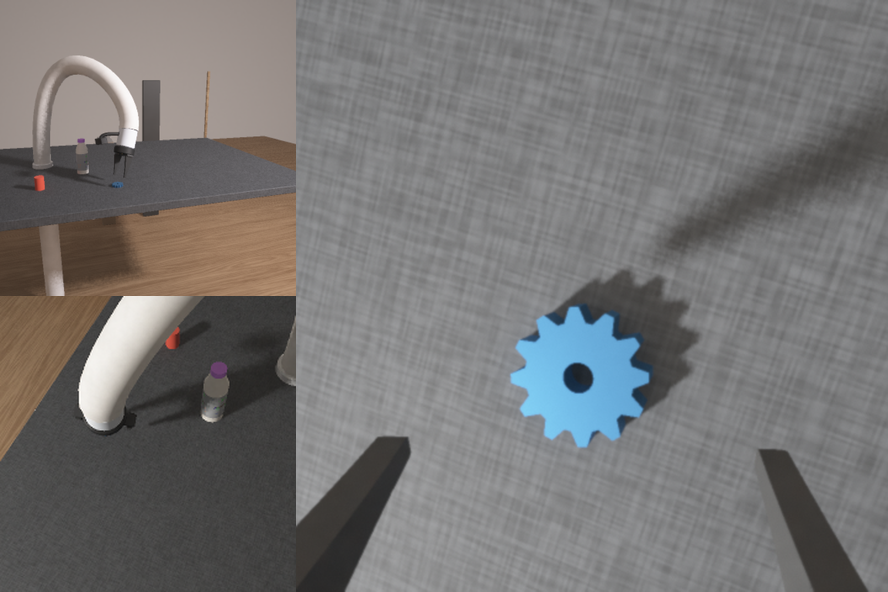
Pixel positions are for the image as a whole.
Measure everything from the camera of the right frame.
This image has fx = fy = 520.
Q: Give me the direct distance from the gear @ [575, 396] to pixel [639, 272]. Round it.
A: approximately 4 cm
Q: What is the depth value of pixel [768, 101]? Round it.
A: approximately 14 cm
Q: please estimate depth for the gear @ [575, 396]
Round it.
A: approximately 16 cm
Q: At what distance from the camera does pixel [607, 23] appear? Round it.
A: approximately 15 cm
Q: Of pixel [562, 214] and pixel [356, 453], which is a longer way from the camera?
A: pixel [356, 453]
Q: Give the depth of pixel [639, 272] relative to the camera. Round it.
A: approximately 16 cm
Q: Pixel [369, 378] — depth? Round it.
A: approximately 18 cm
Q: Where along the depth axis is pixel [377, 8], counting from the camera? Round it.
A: approximately 17 cm
